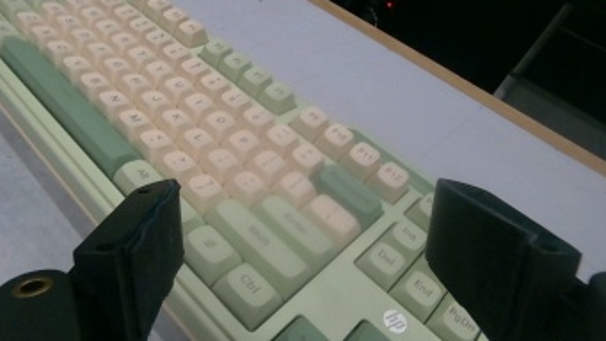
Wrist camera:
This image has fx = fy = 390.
Can you tell whether the Ctrl key seen at (251, 297) is broader than 10 mm? Return a boolean. True
In terms of depth, which comes first from the camera: the long green spacebar seen at (107, 146) or the Ctrl key seen at (251, 297)? The Ctrl key.
